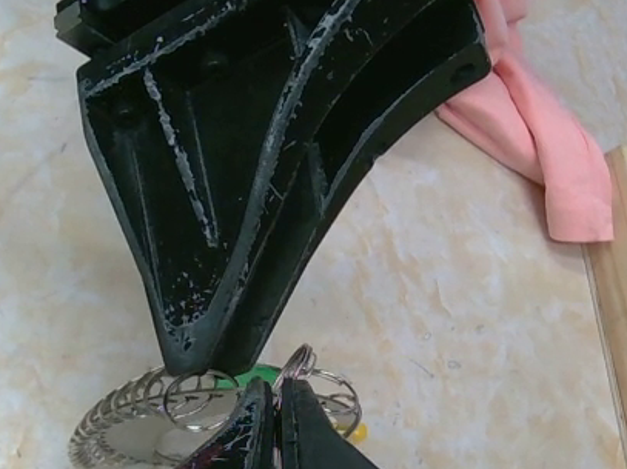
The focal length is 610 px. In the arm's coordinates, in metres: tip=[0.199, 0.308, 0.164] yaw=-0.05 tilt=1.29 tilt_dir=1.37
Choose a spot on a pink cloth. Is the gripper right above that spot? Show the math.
Pink cloth: at (510, 114)
Where the gripper would land: (150, 453)
Gap right in the picture ≈ 0.241 m
Gap up in the picture ≈ 0.262 m
Picture right, in the arm's axes = (cos(yaw), sin(yaw)) = (cos(-0.05), sin(-0.05)) = (0.999, -0.050)
Picture up, in the arm's axes = (-sin(yaw), cos(yaw)) = (0.050, 0.999)
Move = gap right × picture right + gap up × picture up = 0.241 × (0.999, -0.050) + 0.262 × (0.050, 0.999) = (0.254, 0.250) m
New position = tip + move = (0.199, 0.308) + (0.254, 0.250) = (0.453, 0.558) m
Length of the move = √(0.254² + 0.250²) = 0.356 m
Lined up (within 0.02 m)? 0.356 ≥ 0.02, so no
